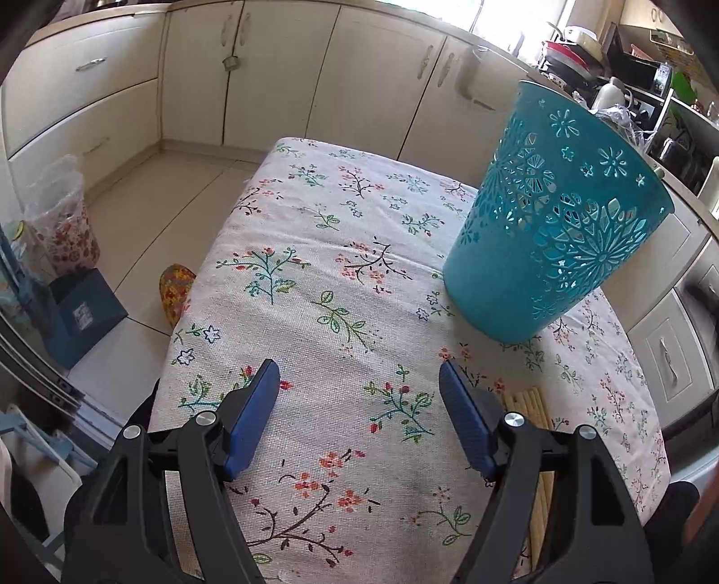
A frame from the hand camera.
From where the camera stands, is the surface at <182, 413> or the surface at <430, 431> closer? surface at <182, 413>
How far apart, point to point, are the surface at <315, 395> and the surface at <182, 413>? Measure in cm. 6.4
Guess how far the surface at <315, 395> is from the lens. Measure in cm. 12.4
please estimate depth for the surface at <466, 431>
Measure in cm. 8.4
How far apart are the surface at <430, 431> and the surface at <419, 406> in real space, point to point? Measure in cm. 1.5
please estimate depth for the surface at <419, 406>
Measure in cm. 13.4
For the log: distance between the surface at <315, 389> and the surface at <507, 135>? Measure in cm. 18.0
